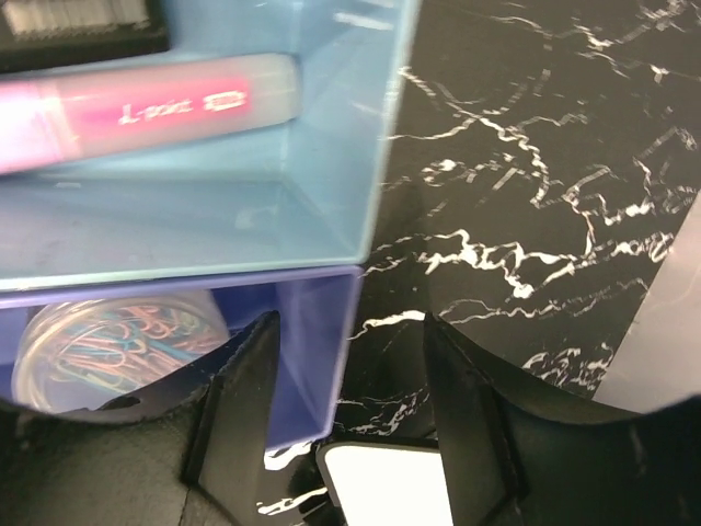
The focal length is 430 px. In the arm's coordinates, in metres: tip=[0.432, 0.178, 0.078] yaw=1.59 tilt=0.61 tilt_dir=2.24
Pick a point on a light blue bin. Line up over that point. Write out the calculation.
Light blue bin: pixel (283, 196)
Going straight down, the gripper lands at: (282, 249)
Gap right in the picture ≈ -0.006 m
Gap up in the picture ≈ 0.036 m
Picture right, in the arm's axes = (cos(yaw), sin(yaw)) = (cos(1.59), sin(1.59)) = (-0.019, 1.000)
Picture up, in the arm's axes = (-sin(yaw), cos(yaw)) = (-1.000, -0.019)
Move = gap right · picture right + gap up · picture up = -0.006 · (-0.019, 1.000) + 0.036 · (-1.000, -0.019) = (-0.036, -0.007) m
Target = tip + move = (0.432, 0.178) + (-0.036, -0.007) = (0.396, 0.171) m
Distance to move = √((-0.036)² + (-0.007)²) = 0.037 m
Lined up already (within 0.02 m)? 0.037 ≥ 0.02, so no
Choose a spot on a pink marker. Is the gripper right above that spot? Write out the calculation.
Pink marker: pixel (69, 117)
Going straight down, the gripper lands at: (282, 249)
Gap right in the picture ≈ -0.067 m
Gap up in the picture ≈ 0.069 m
Picture right, in the arm's axes = (cos(yaw), sin(yaw)) = (cos(1.59), sin(1.59)) = (-0.019, 1.000)
Picture up, in the arm's axes = (-sin(yaw), cos(yaw)) = (-1.000, -0.019)
Move = gap right · picture right + gap up · picture up = -0.067 · (-0.019, 1.000) + 0.069 · (-1.000, -0.019) = (-0.068, -0.068) m
Target = tip + move = (0.432, 0.178) + (-0.068, -0.068) = (0.364, 0.110) m
Distance to move = √((-0.068)² + (-0.068)²) = 0.096 m
Lined up (within 0.02 m)? 0.096 ≥ 0.02, so no
